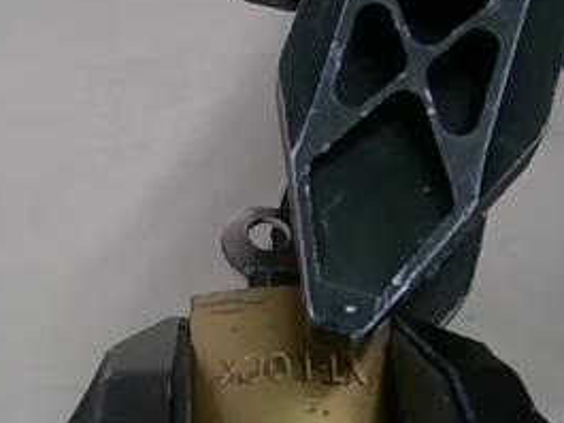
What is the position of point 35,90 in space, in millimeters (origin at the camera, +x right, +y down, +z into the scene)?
(-90, -44, 304)

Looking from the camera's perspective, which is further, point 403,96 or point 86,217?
point 86,217

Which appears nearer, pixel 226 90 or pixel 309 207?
pixel 309 207

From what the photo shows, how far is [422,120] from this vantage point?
8.7 cm

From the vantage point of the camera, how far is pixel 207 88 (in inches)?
12.01

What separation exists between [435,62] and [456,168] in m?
0.012

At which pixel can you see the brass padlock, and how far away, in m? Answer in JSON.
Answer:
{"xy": [286, 409], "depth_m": 0.092}

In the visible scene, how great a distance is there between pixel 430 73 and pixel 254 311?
0.034 m

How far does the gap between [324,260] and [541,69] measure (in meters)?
0.029

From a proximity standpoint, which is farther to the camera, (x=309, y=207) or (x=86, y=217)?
(x=86, y=217)

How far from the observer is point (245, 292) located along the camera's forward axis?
0.334 ft

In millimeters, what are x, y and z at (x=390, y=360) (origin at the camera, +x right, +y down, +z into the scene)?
(12, 17, 98)

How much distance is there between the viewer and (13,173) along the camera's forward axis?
0.278 metres

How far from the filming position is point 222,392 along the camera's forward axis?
9.4 cm

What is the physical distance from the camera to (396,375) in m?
0.096

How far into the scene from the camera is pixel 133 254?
25.7cm

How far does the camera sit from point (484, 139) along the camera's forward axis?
84 millimetres

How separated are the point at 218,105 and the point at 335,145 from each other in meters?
0.218
